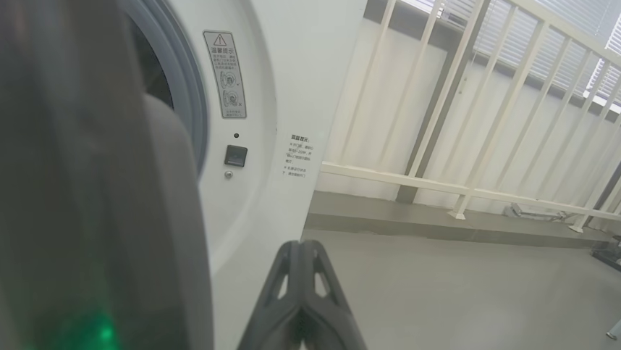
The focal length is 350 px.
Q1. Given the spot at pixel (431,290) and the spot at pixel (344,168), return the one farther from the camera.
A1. the spot at pixel (344,168)

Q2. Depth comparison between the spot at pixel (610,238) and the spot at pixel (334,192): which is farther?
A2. the spot at pixel (610,238)

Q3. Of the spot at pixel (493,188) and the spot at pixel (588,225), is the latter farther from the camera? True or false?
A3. true

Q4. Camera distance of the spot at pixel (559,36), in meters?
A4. 1.65 m

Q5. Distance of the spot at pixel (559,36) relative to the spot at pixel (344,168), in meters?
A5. 1.16 m

